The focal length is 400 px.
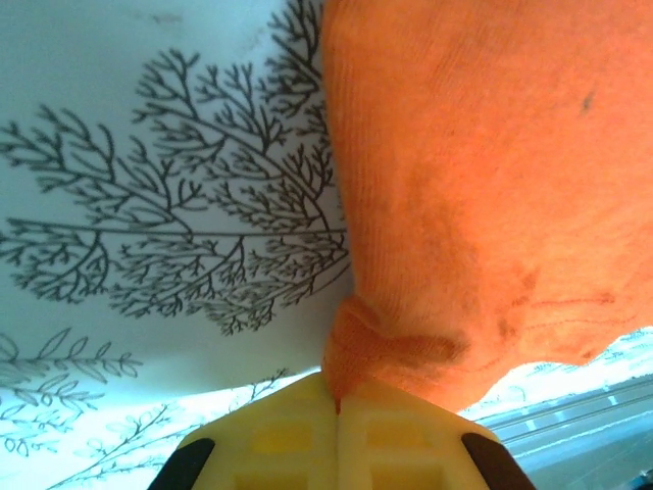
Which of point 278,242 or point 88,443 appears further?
point 88,443

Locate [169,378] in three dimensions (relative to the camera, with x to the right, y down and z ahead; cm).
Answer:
(-3.3, 2.8, 8.2)

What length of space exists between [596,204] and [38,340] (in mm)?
109

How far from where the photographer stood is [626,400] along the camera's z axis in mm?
251

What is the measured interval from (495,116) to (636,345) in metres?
0.172

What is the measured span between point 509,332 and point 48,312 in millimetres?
100

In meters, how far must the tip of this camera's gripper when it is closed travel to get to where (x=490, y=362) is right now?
0.042

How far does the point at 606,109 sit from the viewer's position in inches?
2.70

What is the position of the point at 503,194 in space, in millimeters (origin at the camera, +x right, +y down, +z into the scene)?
(32, -10, 74)

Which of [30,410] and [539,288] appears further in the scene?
[539,288]

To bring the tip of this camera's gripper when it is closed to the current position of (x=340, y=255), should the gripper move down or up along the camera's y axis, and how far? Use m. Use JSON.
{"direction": "up", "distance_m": 0.032}

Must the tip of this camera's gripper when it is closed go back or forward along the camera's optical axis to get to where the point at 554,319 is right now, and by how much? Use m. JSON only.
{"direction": "forward", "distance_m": 0.019}

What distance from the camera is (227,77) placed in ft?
0.153

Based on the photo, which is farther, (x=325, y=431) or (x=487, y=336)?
(x=487, y=336)

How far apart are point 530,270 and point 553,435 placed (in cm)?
21.4

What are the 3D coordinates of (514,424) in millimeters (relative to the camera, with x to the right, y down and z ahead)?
(95, 92, 202)

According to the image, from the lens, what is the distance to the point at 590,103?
0.219 feet

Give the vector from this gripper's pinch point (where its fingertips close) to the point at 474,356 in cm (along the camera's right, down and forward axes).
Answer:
(3.3, -0.7, 0.2)

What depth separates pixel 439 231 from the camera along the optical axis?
72mm

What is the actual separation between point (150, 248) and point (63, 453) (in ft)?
0.210

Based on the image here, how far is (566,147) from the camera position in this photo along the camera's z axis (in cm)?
7.1

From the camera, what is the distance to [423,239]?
0.071 metres

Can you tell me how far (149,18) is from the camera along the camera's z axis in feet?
0.133

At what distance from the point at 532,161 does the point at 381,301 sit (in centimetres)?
3.7

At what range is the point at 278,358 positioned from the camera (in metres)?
0.091
